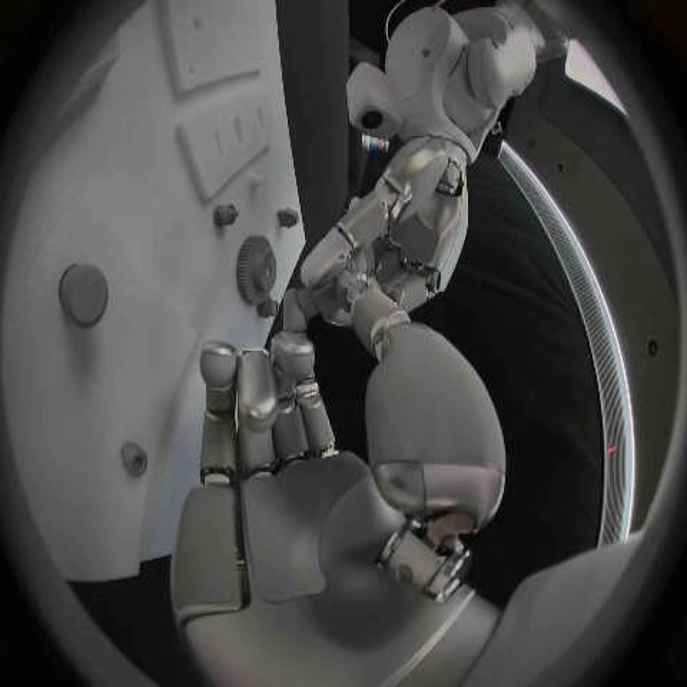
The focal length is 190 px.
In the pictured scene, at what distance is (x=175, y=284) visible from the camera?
101mm

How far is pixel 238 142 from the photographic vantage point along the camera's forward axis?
0.12 metres

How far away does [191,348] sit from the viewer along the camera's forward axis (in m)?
0.12

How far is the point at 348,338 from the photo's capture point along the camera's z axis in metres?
0.72

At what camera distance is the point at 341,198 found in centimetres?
56.1

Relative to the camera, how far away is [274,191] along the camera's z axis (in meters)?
0.20

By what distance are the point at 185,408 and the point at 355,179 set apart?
1061 millimetres

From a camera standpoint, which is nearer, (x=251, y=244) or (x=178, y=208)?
(x=178, y=208)

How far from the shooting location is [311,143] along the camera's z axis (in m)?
0.27

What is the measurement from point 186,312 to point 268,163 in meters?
0.16

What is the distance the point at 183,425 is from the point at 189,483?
4.9cm

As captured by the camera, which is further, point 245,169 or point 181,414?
point 245,169

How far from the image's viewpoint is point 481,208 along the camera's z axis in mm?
975

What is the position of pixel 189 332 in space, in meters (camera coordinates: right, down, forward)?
(-0.112, -0.006, 0.121)

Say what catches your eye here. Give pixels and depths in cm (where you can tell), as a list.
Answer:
- round disc [83,294]
- board [115,172]
- gear [255,266]: 17.6 cm

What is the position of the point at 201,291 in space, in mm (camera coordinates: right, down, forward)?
(-107, -32, 127)

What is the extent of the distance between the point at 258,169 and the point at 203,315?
131 mm

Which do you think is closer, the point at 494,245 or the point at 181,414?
the point at 181,414
